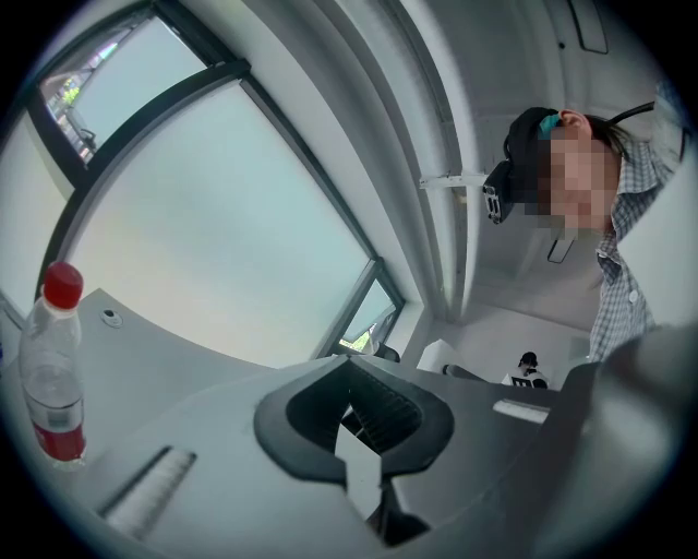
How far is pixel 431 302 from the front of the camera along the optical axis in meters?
2.227

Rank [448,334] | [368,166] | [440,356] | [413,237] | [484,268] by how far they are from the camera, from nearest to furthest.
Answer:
[440,356], [368,166], [413,237], [448,334], [484,268]

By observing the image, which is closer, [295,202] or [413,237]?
[295,202]

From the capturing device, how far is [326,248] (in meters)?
1.140

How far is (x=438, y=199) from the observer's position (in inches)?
34.26

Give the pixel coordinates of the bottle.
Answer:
(49, 371)

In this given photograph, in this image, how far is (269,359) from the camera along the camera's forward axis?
37.87 inches

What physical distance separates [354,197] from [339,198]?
0.120m

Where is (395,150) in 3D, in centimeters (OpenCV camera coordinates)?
(26.2, -72.7, 78.3)

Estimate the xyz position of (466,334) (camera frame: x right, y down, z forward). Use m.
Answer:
(1.918, 0.943, 2.292)

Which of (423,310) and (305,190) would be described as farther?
(423,310)

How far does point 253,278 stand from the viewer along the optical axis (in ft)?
2.667

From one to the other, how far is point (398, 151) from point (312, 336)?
1365 mm

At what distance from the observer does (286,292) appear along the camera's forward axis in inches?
38.49

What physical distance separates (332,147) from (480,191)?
82.6cm

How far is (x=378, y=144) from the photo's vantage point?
0.782 metres

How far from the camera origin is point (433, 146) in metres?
0.624

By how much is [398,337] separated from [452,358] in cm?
172.7
